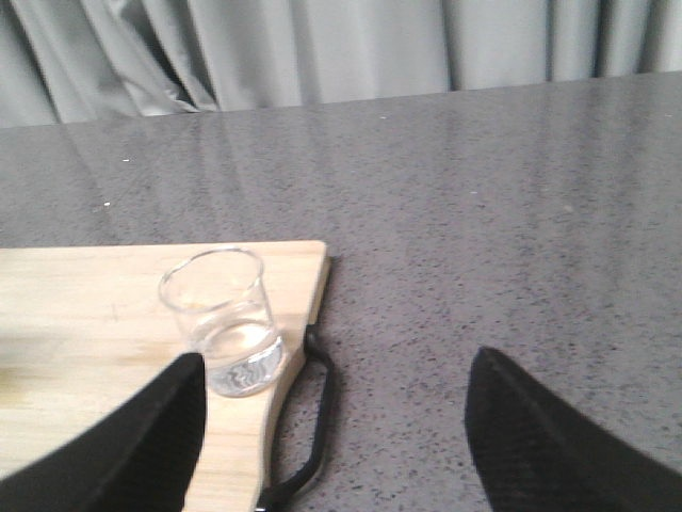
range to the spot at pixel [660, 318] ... 28.7 centimetres
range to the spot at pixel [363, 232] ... 39.6 centimetres
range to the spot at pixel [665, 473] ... 7.1 centimetres
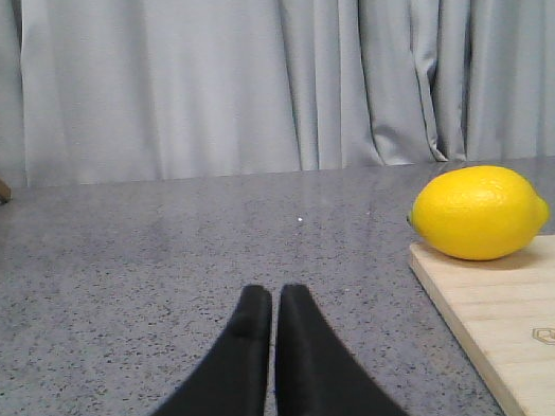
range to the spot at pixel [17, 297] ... 40.5 centimetres
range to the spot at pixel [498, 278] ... 35.2 centimetres
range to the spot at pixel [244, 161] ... 72.2 centimetres
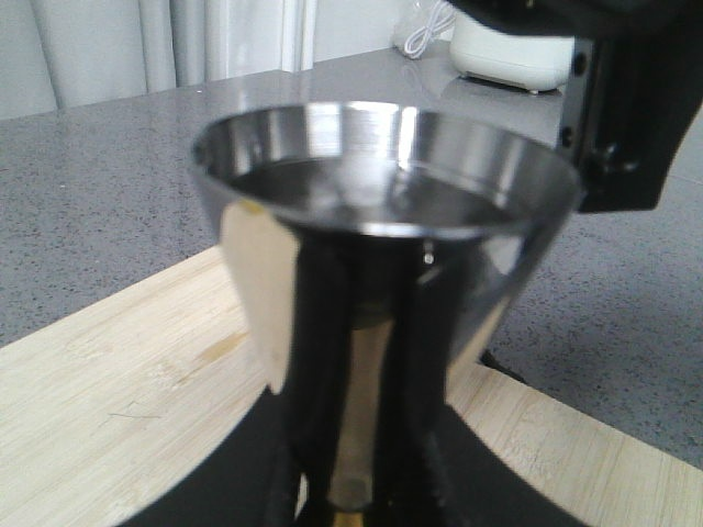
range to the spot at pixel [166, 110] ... 59.6 centimetres
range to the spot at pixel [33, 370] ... 22.9 centimetres
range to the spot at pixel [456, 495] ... 6.7 centimetres
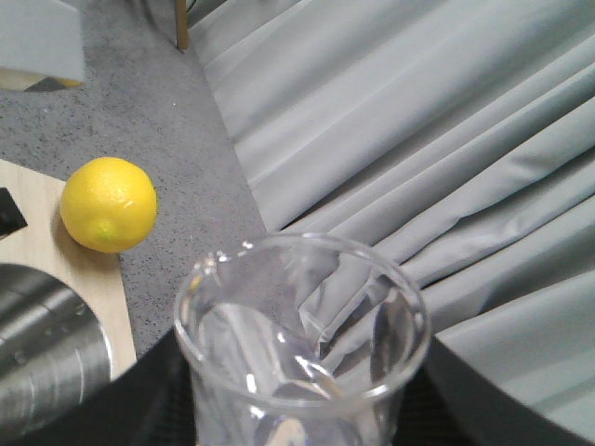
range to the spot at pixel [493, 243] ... 52.1 centimetres
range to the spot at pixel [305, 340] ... 12.0 centimetres
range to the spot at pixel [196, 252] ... 50.3 centimetres
